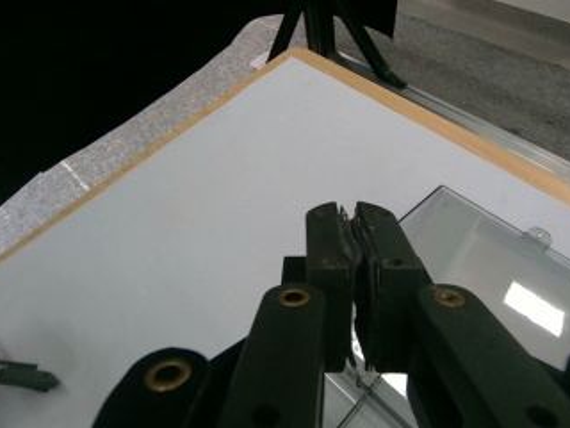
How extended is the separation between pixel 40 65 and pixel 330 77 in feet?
2.542

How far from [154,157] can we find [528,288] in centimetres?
38.2

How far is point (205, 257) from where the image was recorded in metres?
0.355

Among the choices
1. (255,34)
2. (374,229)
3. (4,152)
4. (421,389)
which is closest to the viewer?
(421,389)

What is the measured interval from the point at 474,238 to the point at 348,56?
4.679ft

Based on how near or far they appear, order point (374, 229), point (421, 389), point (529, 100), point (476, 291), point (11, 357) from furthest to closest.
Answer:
point (529, 100) → point (11, 357) → point (476, 291) → point (374, 229) → point (421, 389)

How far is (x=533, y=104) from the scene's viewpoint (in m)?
1.224

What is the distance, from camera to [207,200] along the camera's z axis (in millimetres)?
390

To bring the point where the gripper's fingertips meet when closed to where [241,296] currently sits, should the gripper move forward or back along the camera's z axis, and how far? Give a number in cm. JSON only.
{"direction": "forward", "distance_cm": 21.7}

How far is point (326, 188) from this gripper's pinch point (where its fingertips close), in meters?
0.266

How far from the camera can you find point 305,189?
1.238ft

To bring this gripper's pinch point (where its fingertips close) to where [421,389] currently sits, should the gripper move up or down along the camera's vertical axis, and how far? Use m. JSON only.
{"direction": "down", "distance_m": 0.026}

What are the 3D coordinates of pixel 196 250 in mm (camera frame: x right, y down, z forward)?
(-80, 33, 360)

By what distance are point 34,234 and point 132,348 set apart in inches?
7.24

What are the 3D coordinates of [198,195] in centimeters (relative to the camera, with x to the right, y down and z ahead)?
(-8.6, -1.9, 39.5)

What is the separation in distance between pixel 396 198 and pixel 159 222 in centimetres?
22.8

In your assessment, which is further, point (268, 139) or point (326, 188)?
point (268, 139)

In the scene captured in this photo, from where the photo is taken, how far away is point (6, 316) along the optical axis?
357mm

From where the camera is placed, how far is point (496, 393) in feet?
0.159

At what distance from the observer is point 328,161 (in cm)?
39.2

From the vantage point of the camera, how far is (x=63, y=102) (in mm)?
1010

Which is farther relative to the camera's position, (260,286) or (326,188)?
(326,188)

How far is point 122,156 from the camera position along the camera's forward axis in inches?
55.14

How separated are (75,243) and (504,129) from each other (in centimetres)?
124.5

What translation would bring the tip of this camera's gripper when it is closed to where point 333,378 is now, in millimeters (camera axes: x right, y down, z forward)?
(18, 113, 167)

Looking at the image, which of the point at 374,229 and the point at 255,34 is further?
the point at 255,34

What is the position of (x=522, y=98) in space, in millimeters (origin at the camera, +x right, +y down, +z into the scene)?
(804, -389, 1244)
